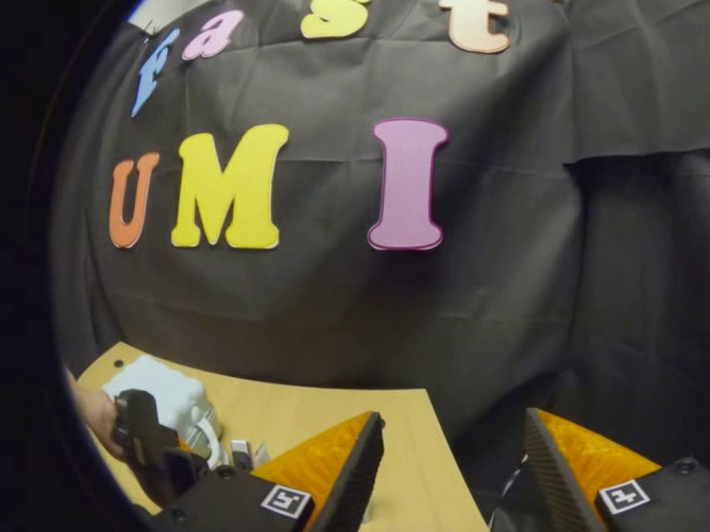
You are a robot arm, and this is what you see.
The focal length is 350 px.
The depth of the surface at [261, 282] is 793 millimeters.
The surface at [578, 216] is more remote from the camera than the surface at [587, 520] by 681 millimeters.
The camera is separated from the surface at [303, 170] by 757 millimeters.
The surface at [484, 160] sits 737 millimeters from the camera.
